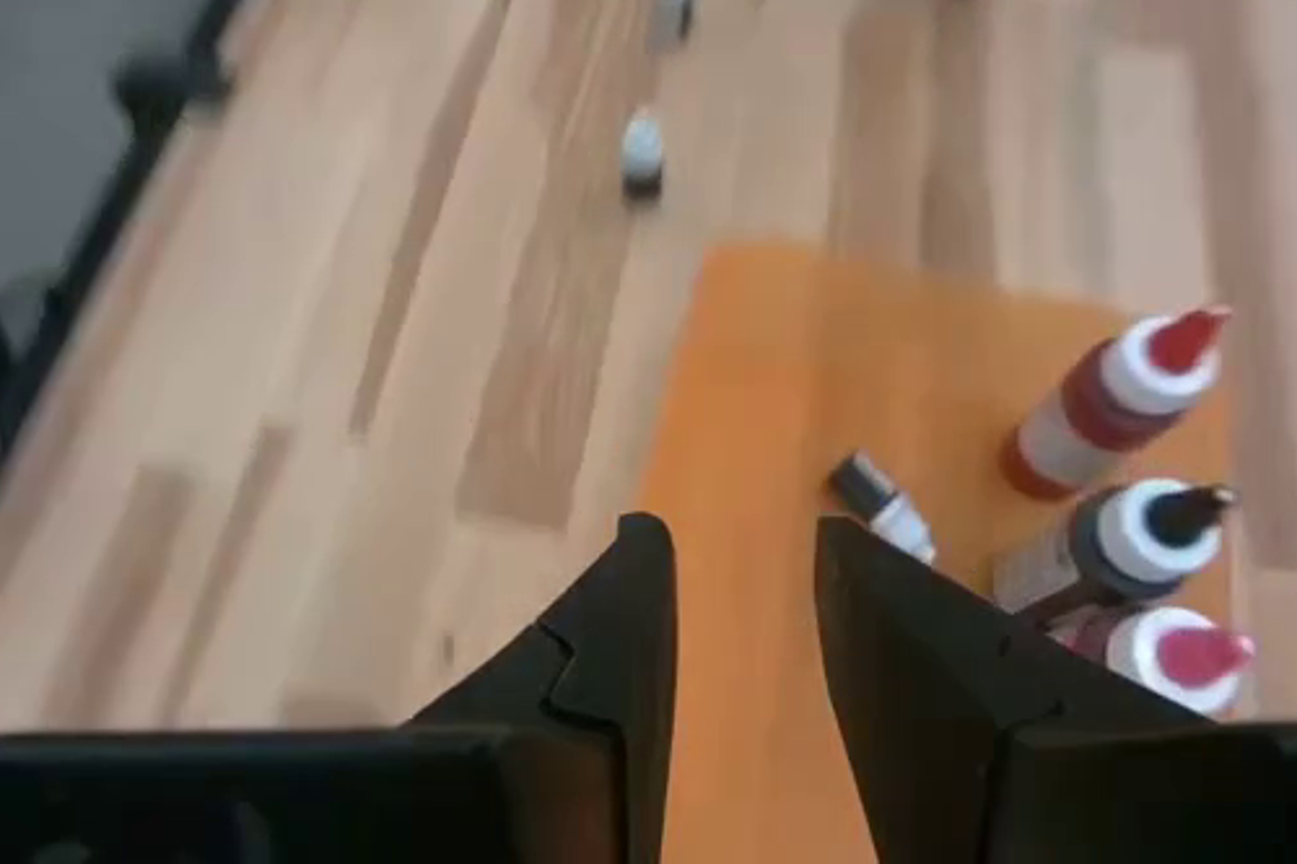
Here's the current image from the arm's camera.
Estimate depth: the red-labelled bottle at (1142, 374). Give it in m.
~0.250 m

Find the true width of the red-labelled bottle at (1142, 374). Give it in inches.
~1.3 in

